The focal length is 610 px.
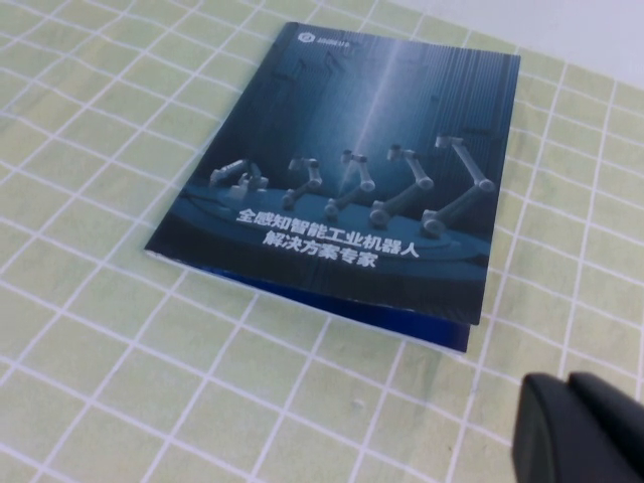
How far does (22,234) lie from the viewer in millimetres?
392

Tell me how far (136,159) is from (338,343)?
0.201 meters

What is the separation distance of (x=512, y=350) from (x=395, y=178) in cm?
14.7

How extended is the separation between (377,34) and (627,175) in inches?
10.32

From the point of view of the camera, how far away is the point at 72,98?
47.1 centimetres

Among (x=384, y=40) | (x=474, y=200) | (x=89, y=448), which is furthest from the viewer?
(x=384, y=40)

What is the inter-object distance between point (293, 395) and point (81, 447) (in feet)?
0.381

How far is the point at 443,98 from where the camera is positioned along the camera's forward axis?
1.694 ft

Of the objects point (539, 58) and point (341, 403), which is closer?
point (341, 403)

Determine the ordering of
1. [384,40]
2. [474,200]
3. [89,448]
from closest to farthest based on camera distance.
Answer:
[89,448] → [474,200] → [384,40]

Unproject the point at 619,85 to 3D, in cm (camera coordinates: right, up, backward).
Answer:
(29.1, 16.6, -60.0)

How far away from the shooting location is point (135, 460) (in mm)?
324

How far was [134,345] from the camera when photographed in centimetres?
36.0

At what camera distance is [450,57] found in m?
0.553

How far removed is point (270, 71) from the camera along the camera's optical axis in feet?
1.711

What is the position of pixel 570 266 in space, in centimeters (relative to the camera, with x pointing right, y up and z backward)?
(18.2, -0.8, -45.0)

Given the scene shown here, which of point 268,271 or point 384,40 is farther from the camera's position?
point 384,40

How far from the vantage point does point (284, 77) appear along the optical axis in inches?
20.40

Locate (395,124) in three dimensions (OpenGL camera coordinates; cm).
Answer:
(6.1, 10.5, -49.1)

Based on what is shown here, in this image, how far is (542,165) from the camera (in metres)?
0.514

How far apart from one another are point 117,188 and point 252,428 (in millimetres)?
194

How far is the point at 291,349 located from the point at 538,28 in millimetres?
433
